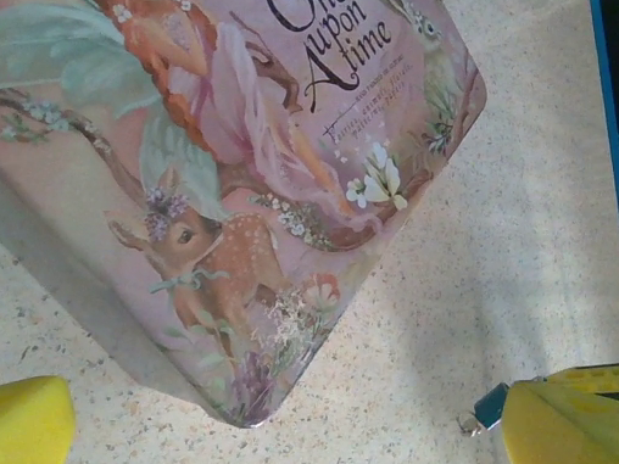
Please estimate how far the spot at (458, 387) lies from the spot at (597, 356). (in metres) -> 0.270 metres or so.
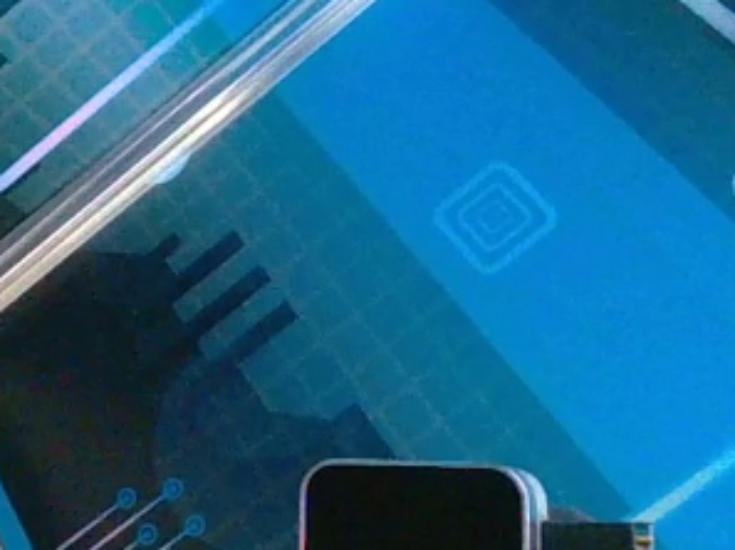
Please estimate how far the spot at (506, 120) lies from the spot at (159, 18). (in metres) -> 0.303 metres or so.
